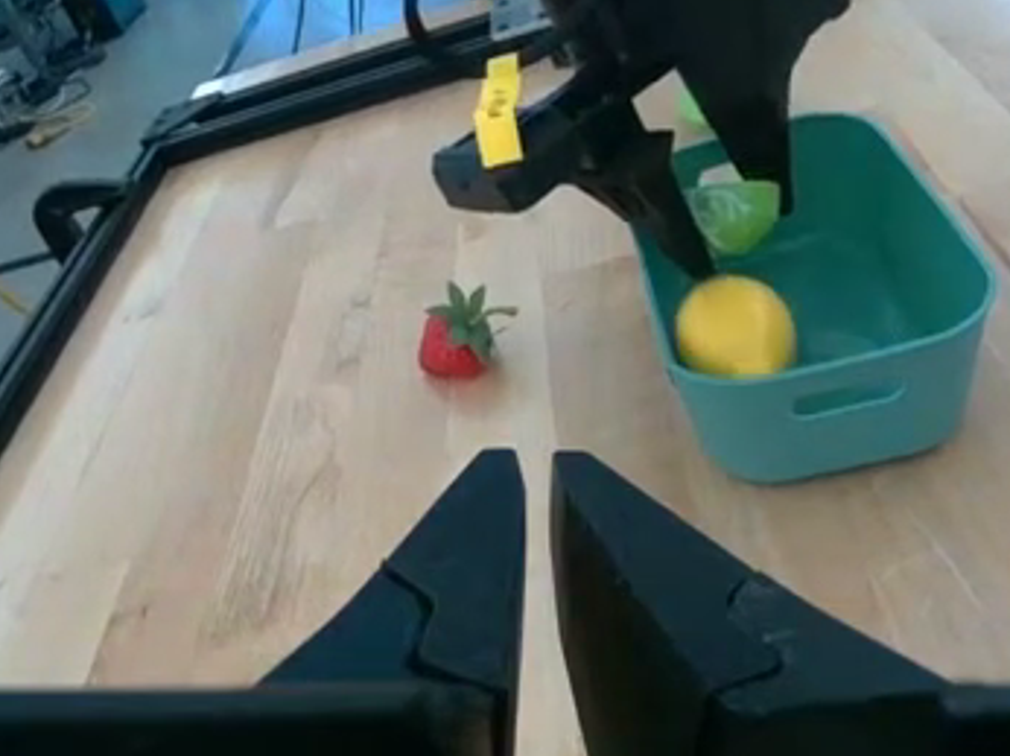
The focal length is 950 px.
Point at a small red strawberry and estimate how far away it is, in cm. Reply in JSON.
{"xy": [456, 340], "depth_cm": 41.1}
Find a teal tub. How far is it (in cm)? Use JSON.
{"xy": [871, 264], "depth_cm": 38.2}
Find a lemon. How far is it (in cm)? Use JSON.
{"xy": [734, 331], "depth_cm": 34.2}
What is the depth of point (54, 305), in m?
0.60
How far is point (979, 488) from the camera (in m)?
0.30
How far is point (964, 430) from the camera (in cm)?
31.5
